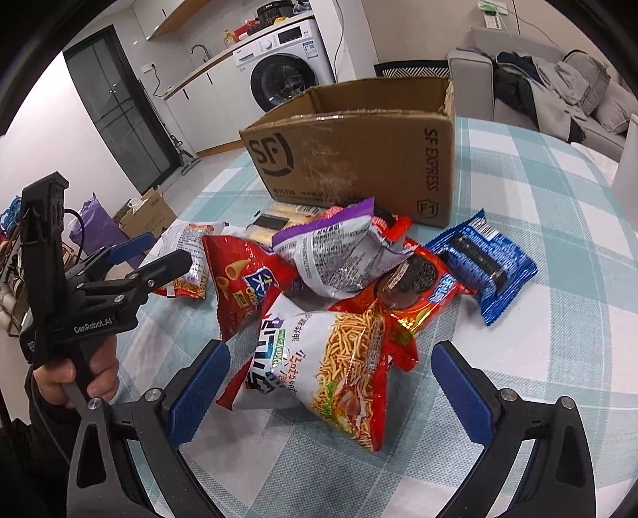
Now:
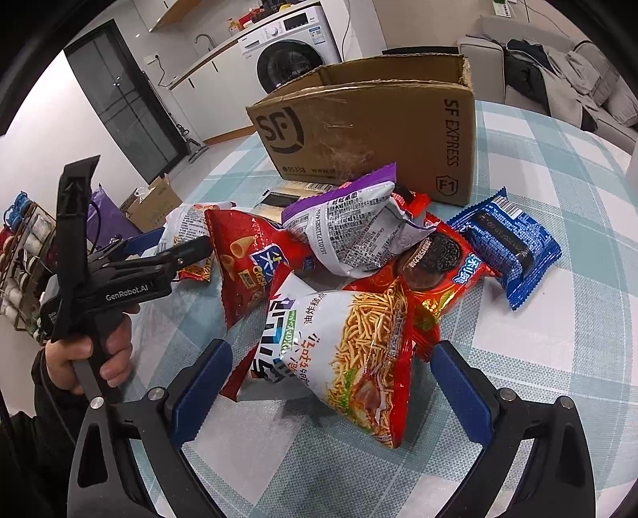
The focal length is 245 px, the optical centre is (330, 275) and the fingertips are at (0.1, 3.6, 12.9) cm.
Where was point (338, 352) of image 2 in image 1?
[322, 366]
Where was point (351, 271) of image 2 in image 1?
[335, 293]
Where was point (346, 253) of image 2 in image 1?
[331, 276]
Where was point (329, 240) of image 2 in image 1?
[314, 266]
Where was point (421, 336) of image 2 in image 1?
[400, 350]
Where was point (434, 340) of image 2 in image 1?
[413, 353]
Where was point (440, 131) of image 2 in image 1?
[420, 158]
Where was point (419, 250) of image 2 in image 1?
[397, 273]
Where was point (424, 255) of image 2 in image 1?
[402, 277]
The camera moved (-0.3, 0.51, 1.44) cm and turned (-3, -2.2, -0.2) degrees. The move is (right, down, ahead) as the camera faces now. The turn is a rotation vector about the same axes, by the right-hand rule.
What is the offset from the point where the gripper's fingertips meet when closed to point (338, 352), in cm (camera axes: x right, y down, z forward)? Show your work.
Same point in image 1: (322, 366)
Lens distortion: small
Without the rotation = (322, 366) rotated by (3, 2.2, 0.2) degrees = (331, 352)
Disparity in x = 331 - 338 = -7 px, too small to triangulate
Depth ≈ 9.4 cm
Right of the camera = (x - centre x) × depth / focal length = (338 - 330) × 9.4 / 245 = 0.3 cm
Down from the camera = (y - centre y) × depth / focal length = (352 - 275) × 9.4 / 245 = 3.0 cm
From the fingertips = (right, down, depth) - fingertips = (0.3, 3.0, 9.4) - (0.1, 3.6, 12.9) = (0.2, -0.6, -3.5) cm
Between the fingers? maybe
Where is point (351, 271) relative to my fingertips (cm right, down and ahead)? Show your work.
Same point in image 1: (335, 293)
Lens distortion: small
Without the rotation = (335, 293) rotated by (3, 2.2, 0.2) degrees = (344, 280)
Disparity in y = 280 - 271 = 9 px, too small to triangulate
Depth ≈ 13.6 cm
Right of the camera = (x - centre x) × depth / focal length = (351 - 330) × 13.6 / 245 = 1.2 cm
Down from the camera = (y - centre y) × depth / focal length = (271 - 275) × 13.6 / 245 = -0.2 cm
From the fingertips = (right, down, depth) - fingertips = (1.2, -0.2, 13.6) - (0.1, 3.6, 12.9) = (1.1, -3.8, 0.7) cm
Between the fingers? no
